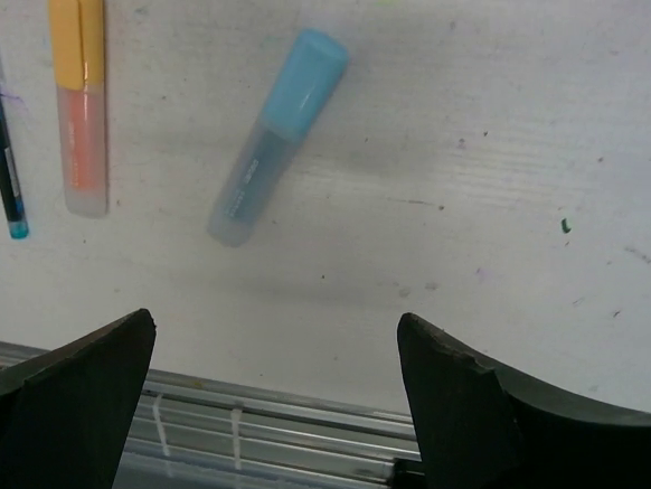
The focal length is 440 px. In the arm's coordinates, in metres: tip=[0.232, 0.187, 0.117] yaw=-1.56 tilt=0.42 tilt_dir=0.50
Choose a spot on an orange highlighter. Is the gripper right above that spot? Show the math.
Orange highlighter: at (75, 19)
Where the gripper would land: (323, 211)
Offset right in the image ≈ -0.113 m
Offset up in the image ≈ 0.091 m
Image right, in the arm's axes = (cos(yaw), sin(yaw)) = (cos(-1.56), sin(-1.56)) = (0.011, -1.000)
Image up, in the arm's axes = (-sin(yaw), cos(yaw)) = (1.000, 0.011)
Move = offset right × image right + offset up × image up = -0.113 × (0.011, -1.000) + 0.091 × (1.000, 0.011) = (0.090, 0.114) m
New position = tip + move = (0.232, 0.187) + (0.090, 0.114) = (0.322, 0.301) m
Length of the move = √(0.090² + 0.114²) = 0.145 m
Lined up (within 0.02 m)? 0.145 ≥ 0.02, so no
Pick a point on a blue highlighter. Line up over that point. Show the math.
Blue highlighter: at (317, 62)
Where the gripper would land: (323, 211)
Offset right in the image ≈ -0.002 m
Offset up in the image ≈ 0.075 m
Image right, in the arm's axes = (cos(yaw), sin(yaw)) = (cos(-1.56), sin(-1.56)) = (0.011, -1.000)
Image up, in the arm's axes = (-sin(yaw), cos(yaw)) = (1.000, 0.011)
Move = offset right × image right + offset up × image up = -0.002 × (0.011, -1.000) + 0.075 × (1.000, 0.011) = (0.075, 0.003) m
New position = tip + move = (0.232, 0.187) + (0.075, 0.003) = (0.307, 0.190) m
Length of the move = √(0.075² + 0.003²) = 0.075 m
Lined up already (within 0.02 m)? 0.075 ≥ 0.02, so no
